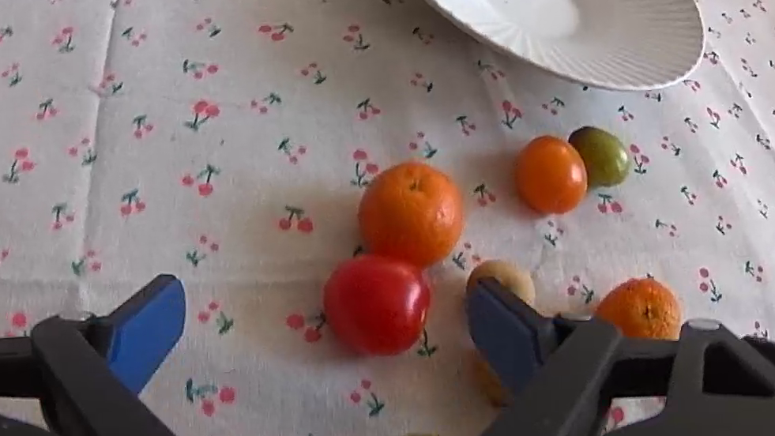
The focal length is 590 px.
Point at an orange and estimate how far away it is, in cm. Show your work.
Location: (413, 206)
Edge pixels: (362, 198), (462, 227)
Apparent size = sqrt((462 - 362)^2 + (227 - 198)^2) = 104 px
Actual size ≈ 4.1 cm
Distance from the camera = focal length * actual size / apparent size = 590 * 4.1 / 104 = 23.3 cm
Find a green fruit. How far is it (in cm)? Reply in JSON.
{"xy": [606, 159], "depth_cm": 25.9}
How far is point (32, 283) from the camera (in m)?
0.20
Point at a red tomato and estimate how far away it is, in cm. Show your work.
Location: (378, 298)
Edge pixels: (323, 295), (426, 315)
Apparent size = sqrt((426 - 323)^2 + (315 - 295)^2) = 105 px
Actual size ≈ 3.7 cm
Distance from the camera = focal length * actual size / apparent size = 590 * 3.7 / 105 = 20.8 cm
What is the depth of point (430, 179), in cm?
22.3
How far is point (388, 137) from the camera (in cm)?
27.2
